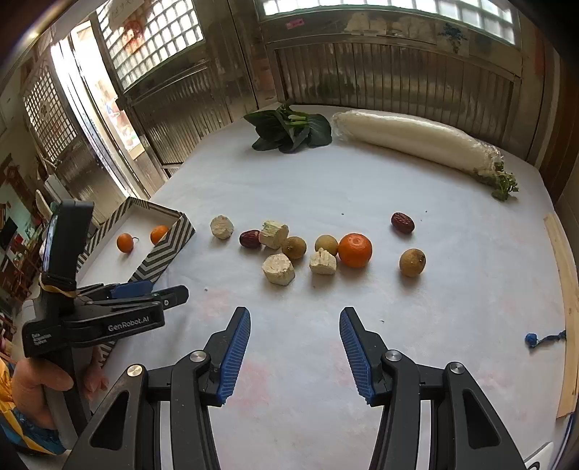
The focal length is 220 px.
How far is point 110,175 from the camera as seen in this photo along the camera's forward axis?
131.2 centimetres

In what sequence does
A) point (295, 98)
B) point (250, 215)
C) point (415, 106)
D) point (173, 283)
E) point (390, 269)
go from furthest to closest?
point (295, 98)
point (415, 106)
point (250, 215)
point (173, 283)
point (390, 269)

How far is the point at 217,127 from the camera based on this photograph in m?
0.696

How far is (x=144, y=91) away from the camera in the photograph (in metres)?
0.605

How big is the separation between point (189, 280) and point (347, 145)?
335 mm

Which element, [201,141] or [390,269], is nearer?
[390,269]

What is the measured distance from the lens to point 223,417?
152mm

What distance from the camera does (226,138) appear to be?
0.487m

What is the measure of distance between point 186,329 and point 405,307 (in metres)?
0.220

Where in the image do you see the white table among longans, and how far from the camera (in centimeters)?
(446, 295), 17.8 centimeters

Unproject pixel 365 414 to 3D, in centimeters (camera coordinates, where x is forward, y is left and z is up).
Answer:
(13.7, -5.9, -12.5)

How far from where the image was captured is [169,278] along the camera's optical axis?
0.256m

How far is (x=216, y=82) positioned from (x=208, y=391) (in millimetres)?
781

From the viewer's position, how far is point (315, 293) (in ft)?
0.689

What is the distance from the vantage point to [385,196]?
0.266 metres

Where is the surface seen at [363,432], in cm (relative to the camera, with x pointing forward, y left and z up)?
(12.8, -5.7, -13.9)

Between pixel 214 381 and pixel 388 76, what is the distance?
60.0 cm

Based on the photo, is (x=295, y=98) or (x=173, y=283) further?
(x=295, y=98)

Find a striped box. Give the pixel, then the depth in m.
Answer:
(165, 250), 0.259 m

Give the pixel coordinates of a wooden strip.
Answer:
(566, 307)

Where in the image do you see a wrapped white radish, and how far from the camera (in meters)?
[416,143], 0.281 meters
